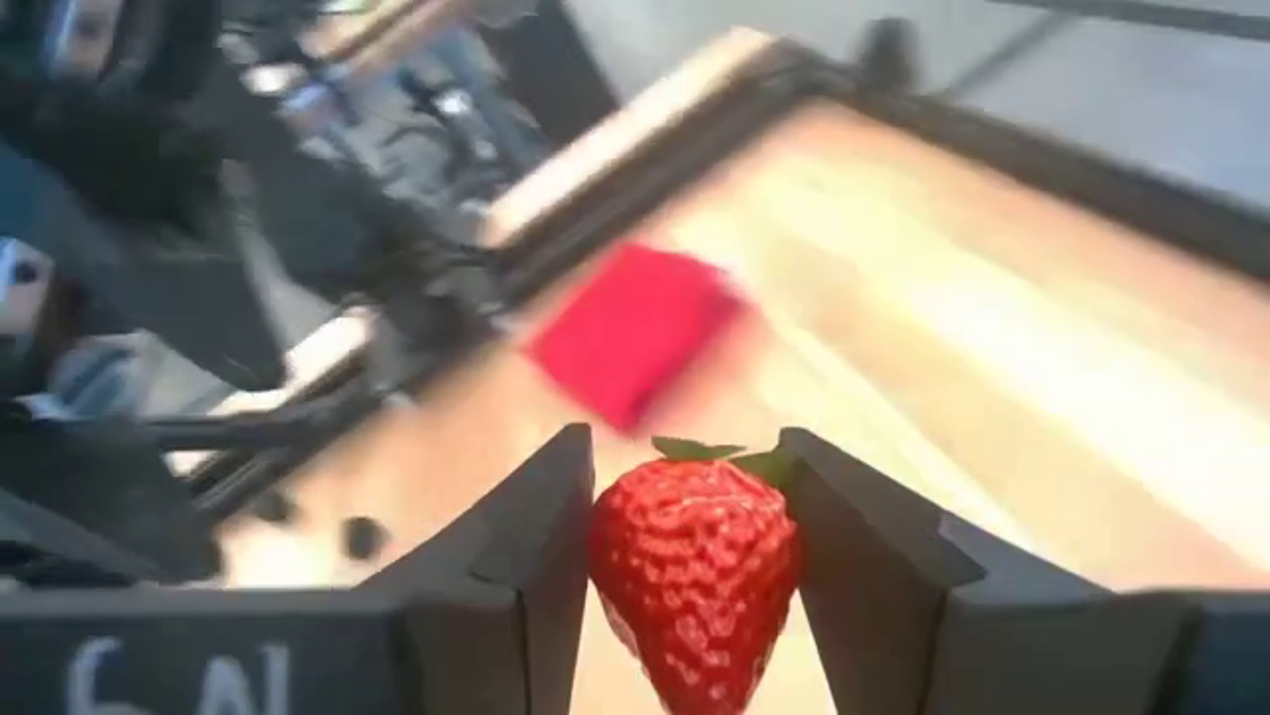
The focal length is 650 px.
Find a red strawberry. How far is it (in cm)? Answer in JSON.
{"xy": [697, 567], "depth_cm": 8.2}
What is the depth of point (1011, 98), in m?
1.653
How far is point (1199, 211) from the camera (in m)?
0.278
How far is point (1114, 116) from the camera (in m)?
1.444
